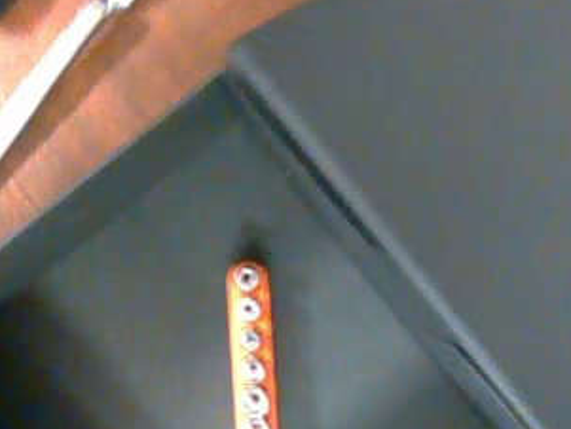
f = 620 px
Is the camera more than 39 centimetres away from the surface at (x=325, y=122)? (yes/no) No.
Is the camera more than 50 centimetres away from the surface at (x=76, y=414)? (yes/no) No.
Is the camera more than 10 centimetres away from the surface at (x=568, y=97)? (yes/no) Yes.
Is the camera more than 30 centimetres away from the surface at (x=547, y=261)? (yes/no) No.
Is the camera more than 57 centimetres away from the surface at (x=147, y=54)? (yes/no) No.
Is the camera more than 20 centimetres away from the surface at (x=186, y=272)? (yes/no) Yes.
